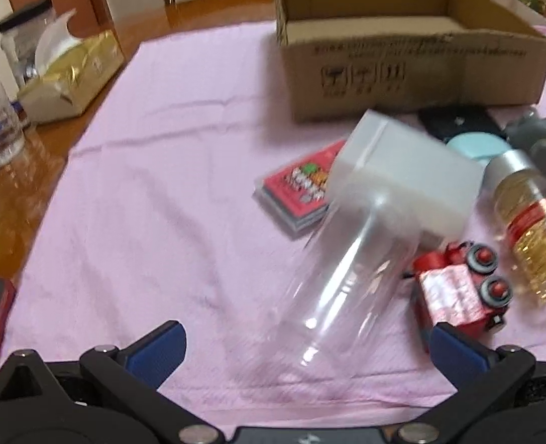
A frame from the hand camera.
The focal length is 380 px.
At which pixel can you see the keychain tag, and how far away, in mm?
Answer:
keychain tag not found
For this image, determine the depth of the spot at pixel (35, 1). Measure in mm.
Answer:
407
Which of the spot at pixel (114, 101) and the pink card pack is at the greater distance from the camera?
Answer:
spot at pixel (114, 101)
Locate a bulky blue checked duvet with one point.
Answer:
bulky blue checked duvet not found
